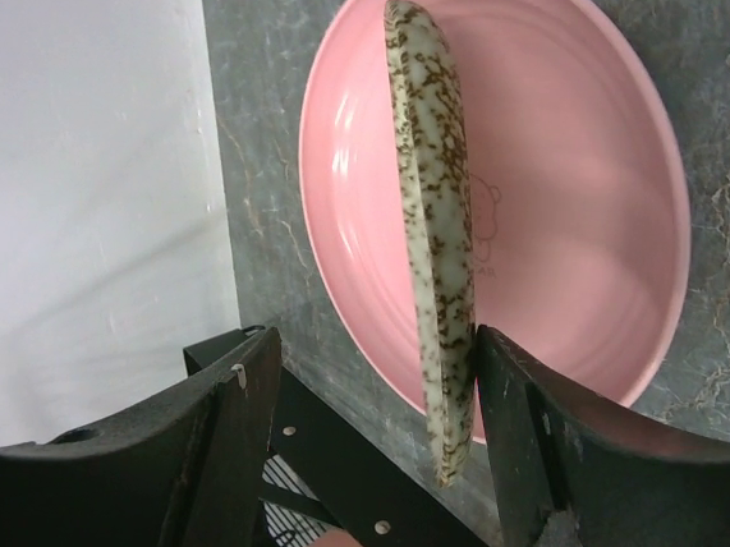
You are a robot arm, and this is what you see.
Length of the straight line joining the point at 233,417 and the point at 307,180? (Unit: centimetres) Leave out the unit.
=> 19.0
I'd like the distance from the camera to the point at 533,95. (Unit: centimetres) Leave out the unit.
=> 17.9
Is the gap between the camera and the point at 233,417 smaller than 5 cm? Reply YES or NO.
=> NO
